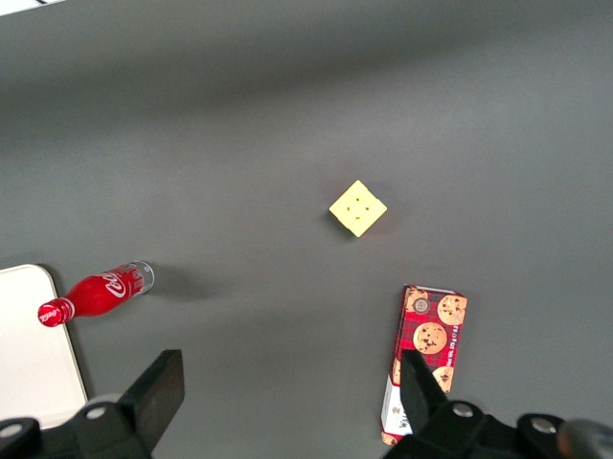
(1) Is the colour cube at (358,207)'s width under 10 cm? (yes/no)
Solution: yes
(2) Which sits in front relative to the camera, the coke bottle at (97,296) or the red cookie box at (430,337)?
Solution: the coke bottle
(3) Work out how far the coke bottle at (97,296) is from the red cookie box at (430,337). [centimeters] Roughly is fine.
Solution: 45 cm
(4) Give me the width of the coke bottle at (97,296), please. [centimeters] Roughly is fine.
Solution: 5 cm
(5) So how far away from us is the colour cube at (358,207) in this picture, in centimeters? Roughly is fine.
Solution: 50 cm
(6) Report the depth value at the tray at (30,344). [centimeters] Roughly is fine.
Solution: 59 cm
